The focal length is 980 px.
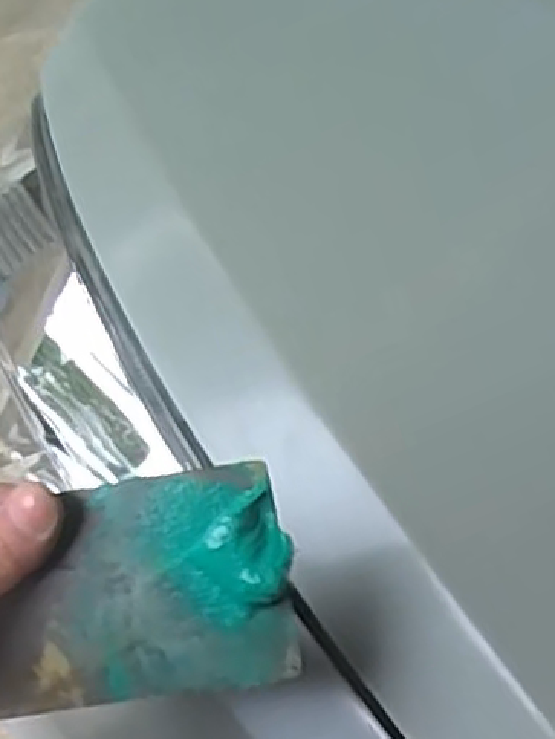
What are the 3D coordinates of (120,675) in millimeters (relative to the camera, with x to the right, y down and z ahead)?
(-52, 101, 316)

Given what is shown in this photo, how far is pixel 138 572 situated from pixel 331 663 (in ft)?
0.326

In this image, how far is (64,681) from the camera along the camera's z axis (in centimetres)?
31.6

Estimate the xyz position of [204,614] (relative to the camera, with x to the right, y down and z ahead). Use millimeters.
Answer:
(-24, 80, 314)

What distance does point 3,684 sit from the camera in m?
0.316

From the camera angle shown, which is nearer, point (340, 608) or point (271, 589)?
point (271, 589)

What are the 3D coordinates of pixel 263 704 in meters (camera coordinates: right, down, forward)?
(-0.005, 0.134, 0.381)

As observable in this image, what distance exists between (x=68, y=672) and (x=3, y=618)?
2.8 centimetres

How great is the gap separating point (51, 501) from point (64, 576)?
0.092ft

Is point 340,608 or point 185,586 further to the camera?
point 340,608

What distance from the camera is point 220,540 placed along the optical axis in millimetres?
307

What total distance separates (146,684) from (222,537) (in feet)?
0.189

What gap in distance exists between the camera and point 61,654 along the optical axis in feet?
1.039

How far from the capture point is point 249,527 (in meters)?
0.307

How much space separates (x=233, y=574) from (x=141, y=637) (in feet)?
0.131

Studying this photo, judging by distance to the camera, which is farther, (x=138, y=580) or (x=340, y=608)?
(x=340, y=608)

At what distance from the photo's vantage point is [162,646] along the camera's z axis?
0.315 meters

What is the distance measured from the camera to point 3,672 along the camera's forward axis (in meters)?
0.317

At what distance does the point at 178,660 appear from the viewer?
31.4 centimetres

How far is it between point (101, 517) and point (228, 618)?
5.3 centimetres

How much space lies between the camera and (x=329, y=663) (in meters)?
0.374
